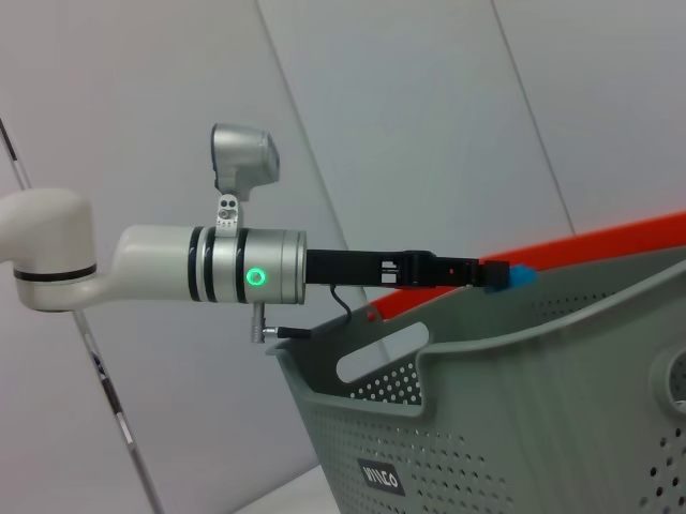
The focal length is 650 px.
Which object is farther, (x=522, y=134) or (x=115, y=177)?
(x=115, y=177)

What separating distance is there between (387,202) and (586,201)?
293 mm

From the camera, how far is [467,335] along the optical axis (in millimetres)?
682

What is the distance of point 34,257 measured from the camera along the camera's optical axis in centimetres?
48.5

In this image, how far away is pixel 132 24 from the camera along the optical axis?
0.838 m

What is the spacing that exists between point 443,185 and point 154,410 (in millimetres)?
443

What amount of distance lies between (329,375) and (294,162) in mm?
386

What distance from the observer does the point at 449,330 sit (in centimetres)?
68.0

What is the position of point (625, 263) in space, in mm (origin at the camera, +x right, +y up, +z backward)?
(223, -4, -528)

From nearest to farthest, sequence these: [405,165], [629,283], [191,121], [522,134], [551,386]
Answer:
[551,386], [629,283], [522,134], [405,165], [191,121]

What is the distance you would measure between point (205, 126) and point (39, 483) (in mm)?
476

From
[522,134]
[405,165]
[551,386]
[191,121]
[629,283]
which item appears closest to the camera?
[551,386]

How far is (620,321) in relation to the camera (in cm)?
30.1

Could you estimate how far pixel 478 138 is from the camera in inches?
25.93

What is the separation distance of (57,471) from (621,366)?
673 millimetres

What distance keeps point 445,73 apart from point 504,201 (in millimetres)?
146

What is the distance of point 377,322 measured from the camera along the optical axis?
65.6 cm

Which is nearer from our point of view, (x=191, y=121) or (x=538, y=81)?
(x=538, y=81)

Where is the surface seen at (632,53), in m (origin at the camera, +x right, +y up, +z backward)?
(0.213, 0.155, -0.493)

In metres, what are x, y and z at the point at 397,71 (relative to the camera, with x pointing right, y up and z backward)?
(0.054, 0.211, -0.730)

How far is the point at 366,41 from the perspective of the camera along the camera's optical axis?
759 mm

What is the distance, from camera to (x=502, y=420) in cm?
31.8

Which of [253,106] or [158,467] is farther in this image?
[253,106]
